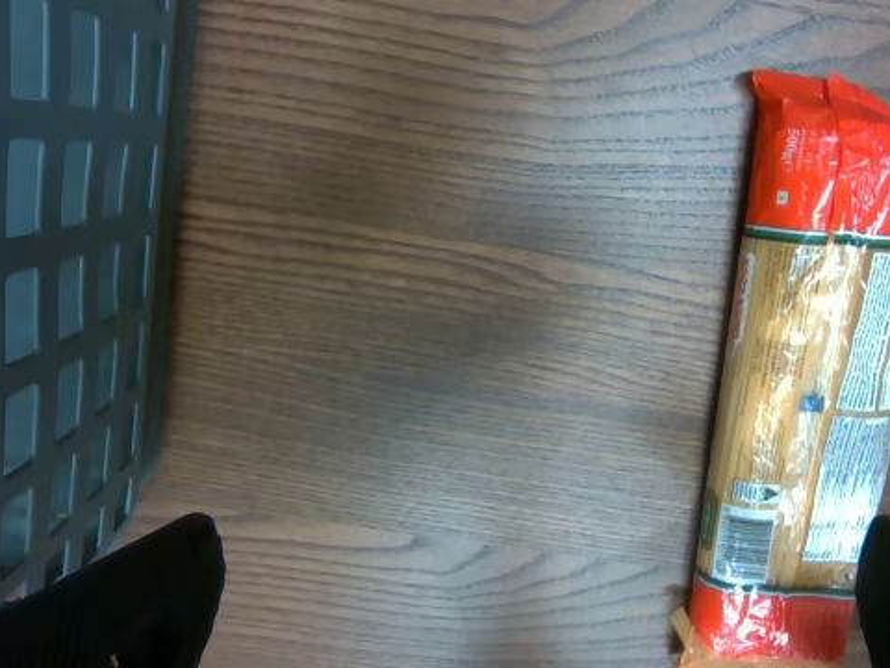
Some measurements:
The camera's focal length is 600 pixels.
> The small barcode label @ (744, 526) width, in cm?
About 2.7 cm
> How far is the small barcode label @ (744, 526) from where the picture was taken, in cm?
About 29.6 cm
